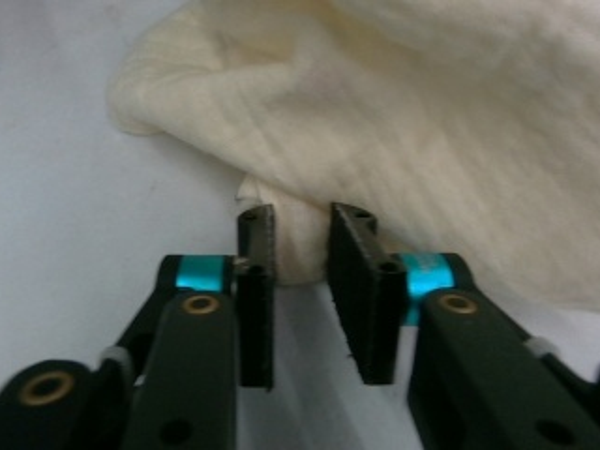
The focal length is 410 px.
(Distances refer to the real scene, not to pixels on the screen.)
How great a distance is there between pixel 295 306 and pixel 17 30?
166 millimetres

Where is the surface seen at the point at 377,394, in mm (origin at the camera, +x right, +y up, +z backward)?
(18, -40, -98)

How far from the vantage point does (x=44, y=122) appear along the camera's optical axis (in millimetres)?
137

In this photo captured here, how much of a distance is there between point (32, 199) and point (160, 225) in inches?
1.76

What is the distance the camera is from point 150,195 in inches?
4.83

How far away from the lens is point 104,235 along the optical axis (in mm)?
116

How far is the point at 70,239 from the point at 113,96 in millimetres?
54

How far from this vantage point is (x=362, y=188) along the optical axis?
9.8 centimetres

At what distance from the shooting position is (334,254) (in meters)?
0.09

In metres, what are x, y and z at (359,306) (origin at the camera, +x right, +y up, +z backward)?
(0.011, -0.015, -0.078)

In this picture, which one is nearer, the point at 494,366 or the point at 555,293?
the point at 494,366

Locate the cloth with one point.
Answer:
(465,122)

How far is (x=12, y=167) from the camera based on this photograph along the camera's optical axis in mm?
127

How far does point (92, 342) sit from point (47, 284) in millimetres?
23

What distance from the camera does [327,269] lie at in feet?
0.32

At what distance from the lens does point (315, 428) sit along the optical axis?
0.311 feet

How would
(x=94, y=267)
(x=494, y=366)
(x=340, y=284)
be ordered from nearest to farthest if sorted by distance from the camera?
(x=494, y=366), (x=340, y=284), (x=94, y=267)

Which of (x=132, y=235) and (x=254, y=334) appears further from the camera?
(x=132, y=235)
